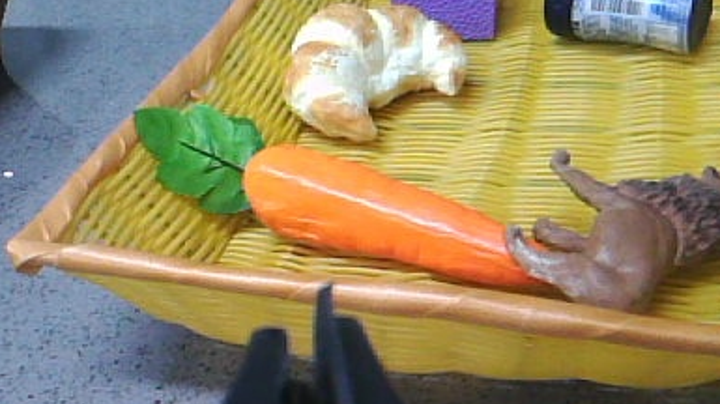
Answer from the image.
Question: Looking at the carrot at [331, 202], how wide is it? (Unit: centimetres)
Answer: 3 cm

